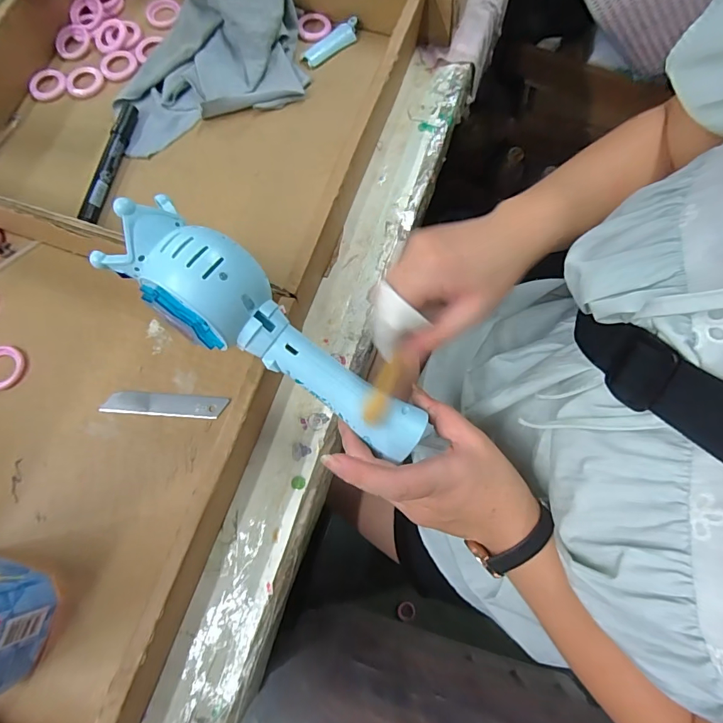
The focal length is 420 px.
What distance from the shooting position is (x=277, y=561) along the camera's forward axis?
31.6 centimetres

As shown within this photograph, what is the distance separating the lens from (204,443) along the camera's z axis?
1.101ft

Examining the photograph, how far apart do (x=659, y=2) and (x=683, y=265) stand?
0.546m

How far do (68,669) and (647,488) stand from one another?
383mm

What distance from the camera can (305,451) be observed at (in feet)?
1.109

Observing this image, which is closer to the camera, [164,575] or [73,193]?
[164,575]

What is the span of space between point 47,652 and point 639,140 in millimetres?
570

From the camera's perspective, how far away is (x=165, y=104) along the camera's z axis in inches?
16.31

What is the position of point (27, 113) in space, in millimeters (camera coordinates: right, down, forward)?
(-338, -251, 428)

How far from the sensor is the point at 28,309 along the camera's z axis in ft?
1.201

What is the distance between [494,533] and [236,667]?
8.01 inches

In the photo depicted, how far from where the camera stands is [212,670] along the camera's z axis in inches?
11.71

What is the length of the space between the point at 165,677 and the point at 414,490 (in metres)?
0.229

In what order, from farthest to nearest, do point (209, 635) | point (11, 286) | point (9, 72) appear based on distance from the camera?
point (9, 72)
point (11, 286)
point (209, 635)

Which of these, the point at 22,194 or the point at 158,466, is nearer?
the point at 158,466

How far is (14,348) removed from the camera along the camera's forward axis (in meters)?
0.357

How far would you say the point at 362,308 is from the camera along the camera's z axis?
37.4cm

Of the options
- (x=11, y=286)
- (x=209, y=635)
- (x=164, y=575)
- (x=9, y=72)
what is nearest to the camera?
(x=164, y=575)

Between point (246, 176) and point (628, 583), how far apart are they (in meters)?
0.420

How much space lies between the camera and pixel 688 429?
202 mm

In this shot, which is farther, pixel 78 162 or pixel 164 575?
pixel 78 162

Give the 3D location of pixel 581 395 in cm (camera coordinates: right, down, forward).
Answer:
(13.3, 2.0, 25.6)

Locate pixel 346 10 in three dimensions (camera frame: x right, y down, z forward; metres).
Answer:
(-0.015, -0.367, 0.442)
